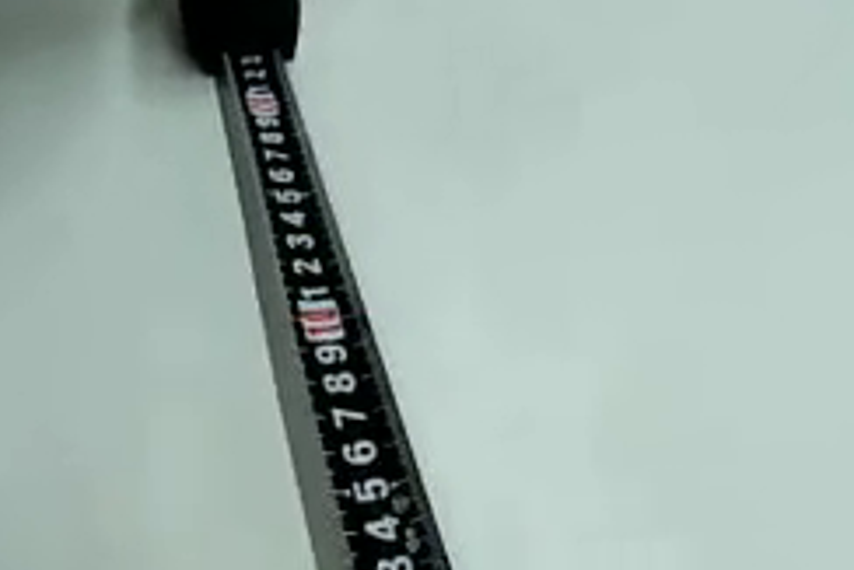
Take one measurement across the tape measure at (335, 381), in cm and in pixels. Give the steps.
Actual size ≈ 2.8 cm
Opposite edges: (280, 400), (383, 365)
Size in the image = √((383 - 280)² + (400 - 365)²) = 109 px
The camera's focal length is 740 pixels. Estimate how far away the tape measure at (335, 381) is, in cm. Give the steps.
Distance from the camera = focal length · actual size / size in the image = 740 · 2.8 / 109 = 19.0 cm
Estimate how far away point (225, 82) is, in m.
0.256
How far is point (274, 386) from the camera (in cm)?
19.1
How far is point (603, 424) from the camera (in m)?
0.188
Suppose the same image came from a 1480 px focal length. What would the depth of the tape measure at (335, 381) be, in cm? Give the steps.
Distance from the camera = focal length · actual size / size in the image = 1480 · 2.8 / 109 = 38.0 cm
